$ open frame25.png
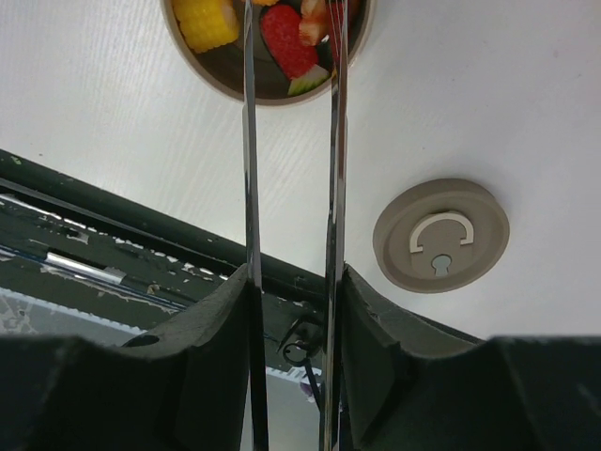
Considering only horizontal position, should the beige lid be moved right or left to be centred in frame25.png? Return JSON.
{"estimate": "left"}
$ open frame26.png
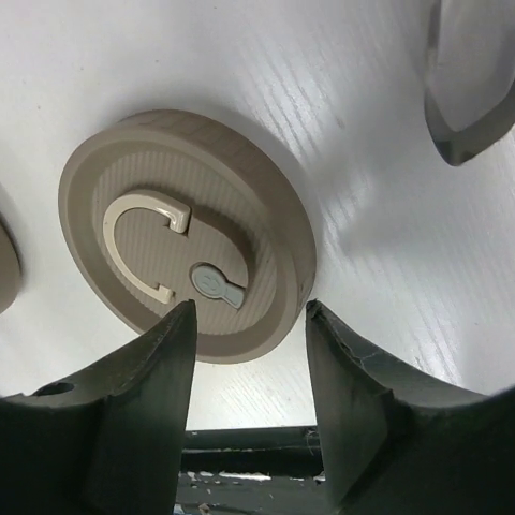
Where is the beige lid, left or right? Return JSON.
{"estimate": "left"}
